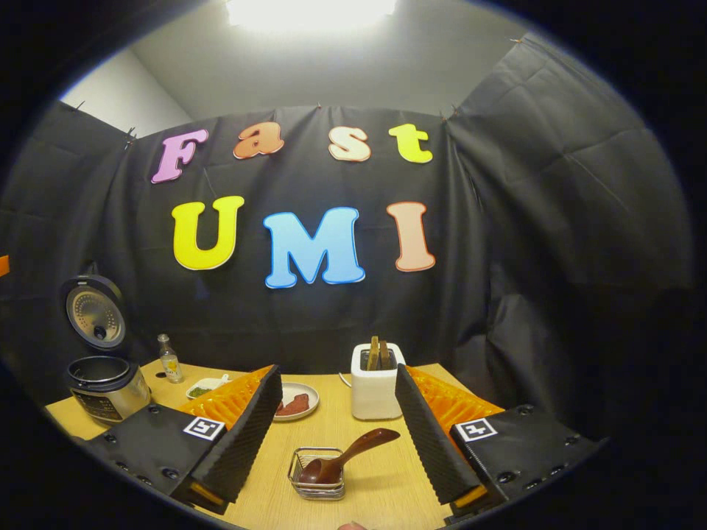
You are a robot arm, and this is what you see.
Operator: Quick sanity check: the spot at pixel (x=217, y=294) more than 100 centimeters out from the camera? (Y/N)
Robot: N
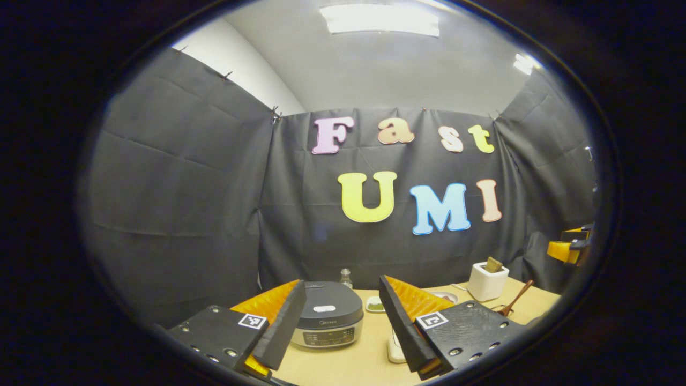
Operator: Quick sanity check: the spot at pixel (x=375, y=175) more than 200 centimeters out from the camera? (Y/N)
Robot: N
